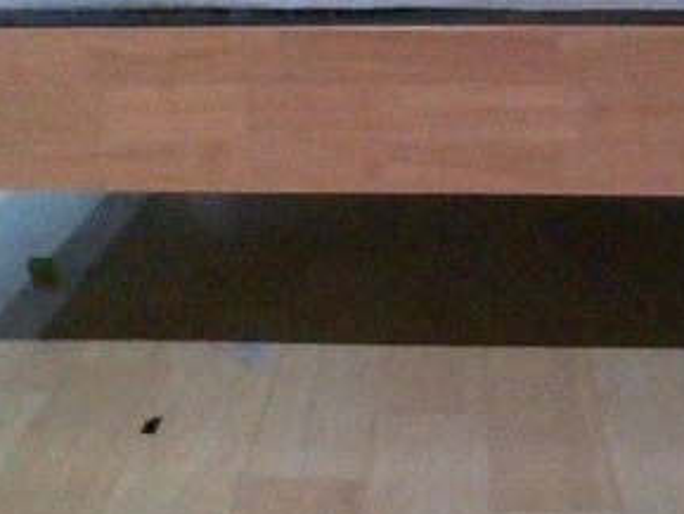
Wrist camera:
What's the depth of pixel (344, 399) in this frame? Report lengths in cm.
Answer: 110.9 centimeters
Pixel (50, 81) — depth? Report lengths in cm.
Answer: 96.7 centimeters
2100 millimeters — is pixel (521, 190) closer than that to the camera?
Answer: yes
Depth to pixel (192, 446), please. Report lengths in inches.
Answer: 41.2 inches
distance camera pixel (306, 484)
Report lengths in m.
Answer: 0.974 meters
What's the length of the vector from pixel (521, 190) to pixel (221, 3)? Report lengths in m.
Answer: 0.338 meters
